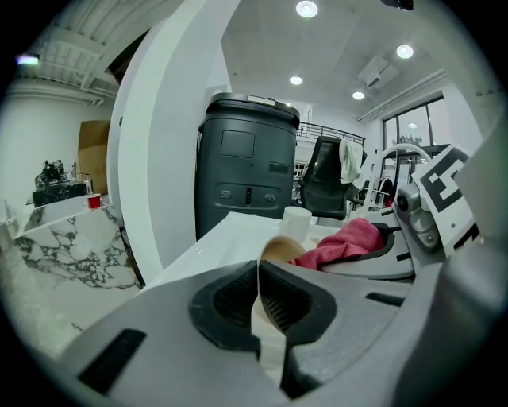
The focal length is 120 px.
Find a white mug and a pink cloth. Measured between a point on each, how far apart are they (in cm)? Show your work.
White mug: at (295, 223), depth ~ 32.5 cm
Pink cloth: at (359, 238), depth ~ 11.2 cm
Difference across the image ~ 2.0 cm
Depth difference = 32.5 - 11.2 = 21.3 cm
Total distance = sqrt(difference across the image**2 + depth difference**2) = sqrt(2.0**2 + 21.3**2) = 21.4 cm
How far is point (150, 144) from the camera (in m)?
0.258
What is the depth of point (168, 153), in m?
0.334
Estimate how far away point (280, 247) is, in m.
0.153
